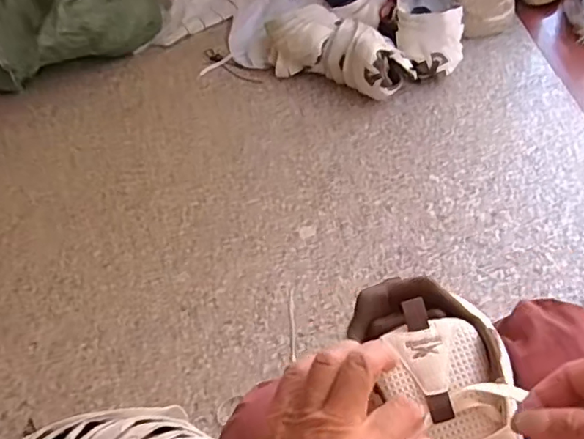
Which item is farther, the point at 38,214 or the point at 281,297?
the point at 38,214

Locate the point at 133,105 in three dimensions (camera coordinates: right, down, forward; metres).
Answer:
(-0.398, -0.289, 1.430)

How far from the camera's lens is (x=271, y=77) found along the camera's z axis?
1388 mm

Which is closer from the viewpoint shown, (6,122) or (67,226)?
(67,226)

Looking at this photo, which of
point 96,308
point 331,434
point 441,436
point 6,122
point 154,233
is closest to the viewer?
point 331,434

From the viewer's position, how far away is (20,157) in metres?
1.364

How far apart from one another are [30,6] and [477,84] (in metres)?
1.192

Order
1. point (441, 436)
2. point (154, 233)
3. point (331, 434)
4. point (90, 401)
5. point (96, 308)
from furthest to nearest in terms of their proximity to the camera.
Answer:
point (154, 233) > point (96, 308) > point (90, 401) > point (441, 436) > point (331, 434)

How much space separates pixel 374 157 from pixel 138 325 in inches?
22.72

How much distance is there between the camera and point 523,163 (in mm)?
1070

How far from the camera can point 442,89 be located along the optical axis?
4.111ft

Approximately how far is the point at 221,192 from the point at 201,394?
44.3 cm

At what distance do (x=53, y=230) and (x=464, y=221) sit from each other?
84.5 centimetres

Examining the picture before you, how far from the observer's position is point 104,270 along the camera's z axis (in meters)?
1.094

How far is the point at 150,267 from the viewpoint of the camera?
1080 millimetres

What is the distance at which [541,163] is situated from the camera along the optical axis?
41.56 inches

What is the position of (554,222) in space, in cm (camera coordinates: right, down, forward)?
(48.4, 0.5, 95.8)

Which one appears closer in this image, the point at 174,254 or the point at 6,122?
the point at 174,254

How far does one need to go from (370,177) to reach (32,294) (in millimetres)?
695

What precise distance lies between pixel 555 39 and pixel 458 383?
1245 millimetres

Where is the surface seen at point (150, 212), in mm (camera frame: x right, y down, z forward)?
(-296, -13, 1177)

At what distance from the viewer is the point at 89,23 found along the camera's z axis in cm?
144.9

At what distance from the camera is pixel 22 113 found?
148.5 cm
